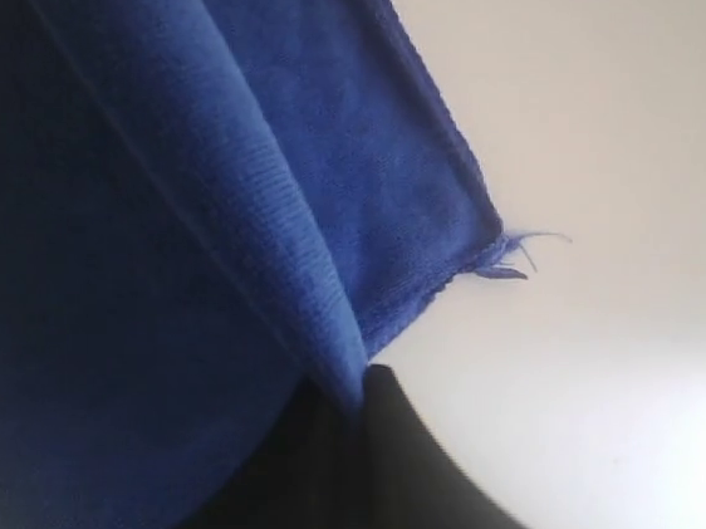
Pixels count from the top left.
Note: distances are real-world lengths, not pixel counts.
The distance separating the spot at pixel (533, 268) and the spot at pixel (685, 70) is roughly 149 millimeters.
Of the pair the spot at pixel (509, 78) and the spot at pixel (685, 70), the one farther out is the spot at pixel (685, 70).
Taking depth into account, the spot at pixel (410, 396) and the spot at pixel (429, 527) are 152 millimeters apart.
